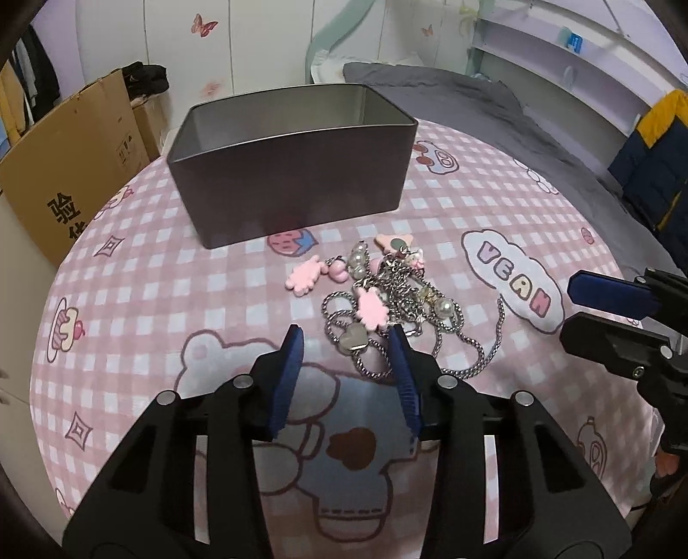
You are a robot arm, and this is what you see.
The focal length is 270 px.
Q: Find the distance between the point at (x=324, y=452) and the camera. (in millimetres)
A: 94
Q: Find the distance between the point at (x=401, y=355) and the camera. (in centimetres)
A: 9.8
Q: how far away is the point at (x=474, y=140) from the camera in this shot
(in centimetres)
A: 28.9
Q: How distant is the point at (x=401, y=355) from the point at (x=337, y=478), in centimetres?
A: 6.2
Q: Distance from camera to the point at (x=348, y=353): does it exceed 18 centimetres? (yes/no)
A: No
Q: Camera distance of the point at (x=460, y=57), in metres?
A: 1.243
